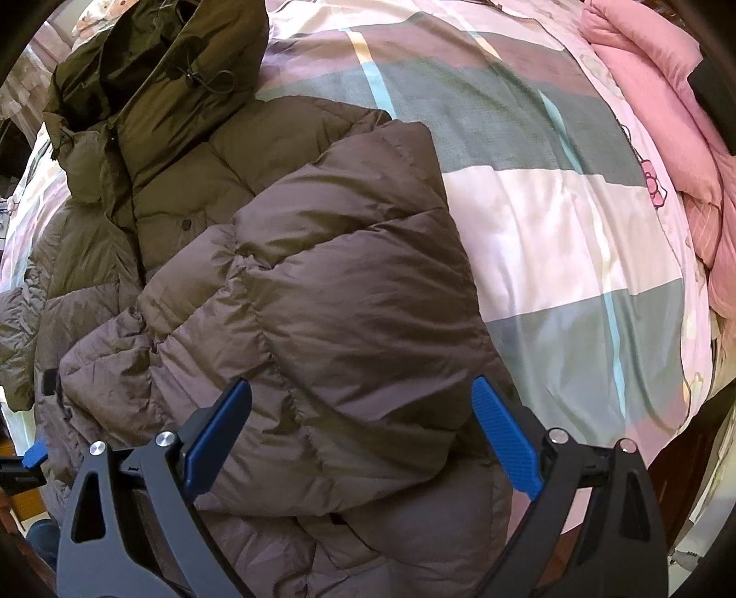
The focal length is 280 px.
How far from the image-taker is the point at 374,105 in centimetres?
32.9

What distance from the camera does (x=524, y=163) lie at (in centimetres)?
30.2

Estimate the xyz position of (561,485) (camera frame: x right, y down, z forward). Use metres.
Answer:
(0.048, 0.044, 0.044)

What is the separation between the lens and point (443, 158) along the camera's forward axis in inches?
12.16

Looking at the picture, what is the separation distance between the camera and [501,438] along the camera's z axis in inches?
3.27

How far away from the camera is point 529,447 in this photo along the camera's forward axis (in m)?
0.064

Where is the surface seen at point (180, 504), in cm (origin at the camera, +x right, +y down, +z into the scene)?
(-3.9, 4.4, 4.0)

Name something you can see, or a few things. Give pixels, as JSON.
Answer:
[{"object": "checked bedsheet", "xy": [552, 221]}]

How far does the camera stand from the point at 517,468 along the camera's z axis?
2.64 inches

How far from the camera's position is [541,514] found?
1.50 inches

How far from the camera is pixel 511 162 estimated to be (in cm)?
30.2
